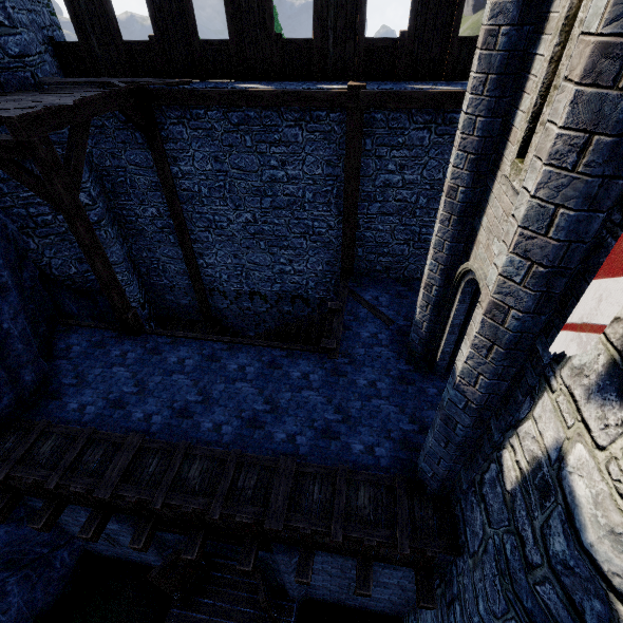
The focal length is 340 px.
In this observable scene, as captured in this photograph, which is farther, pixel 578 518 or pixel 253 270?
pixel 253 270

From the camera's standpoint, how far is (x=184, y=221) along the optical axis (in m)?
10.2

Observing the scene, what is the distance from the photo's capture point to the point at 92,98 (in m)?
6.66

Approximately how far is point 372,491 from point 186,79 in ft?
31.5

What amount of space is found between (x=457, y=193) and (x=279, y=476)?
561 centimetres

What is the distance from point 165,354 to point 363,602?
7.80 meters

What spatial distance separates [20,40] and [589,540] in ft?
37.8

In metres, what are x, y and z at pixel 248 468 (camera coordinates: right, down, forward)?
(-1.13, 2.82, 6.19)

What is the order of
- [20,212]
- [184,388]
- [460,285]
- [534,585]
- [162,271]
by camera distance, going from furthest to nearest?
[162,271] > [20,212] > [184,388] > [460,285] > [534,585]

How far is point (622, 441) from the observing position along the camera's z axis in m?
2.26

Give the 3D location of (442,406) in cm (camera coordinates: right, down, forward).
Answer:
(179, 128, 461)

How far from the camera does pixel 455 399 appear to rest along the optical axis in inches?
166

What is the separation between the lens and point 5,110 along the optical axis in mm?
5578

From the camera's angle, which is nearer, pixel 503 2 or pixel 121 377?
pixel 503 2

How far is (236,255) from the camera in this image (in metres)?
10.8

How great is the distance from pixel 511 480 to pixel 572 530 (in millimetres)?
1070

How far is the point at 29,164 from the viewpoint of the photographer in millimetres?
7982

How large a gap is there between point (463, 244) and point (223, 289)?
27.5 ft

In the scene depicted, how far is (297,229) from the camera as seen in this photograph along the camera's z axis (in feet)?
32.3

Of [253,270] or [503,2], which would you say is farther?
[253,270]

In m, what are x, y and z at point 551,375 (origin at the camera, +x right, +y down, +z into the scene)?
(2.24, 0.59, 3.14)

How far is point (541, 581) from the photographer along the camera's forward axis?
310 centimetres

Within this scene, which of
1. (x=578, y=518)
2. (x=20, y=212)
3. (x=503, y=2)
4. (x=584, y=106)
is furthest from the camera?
(x=20, y=212)
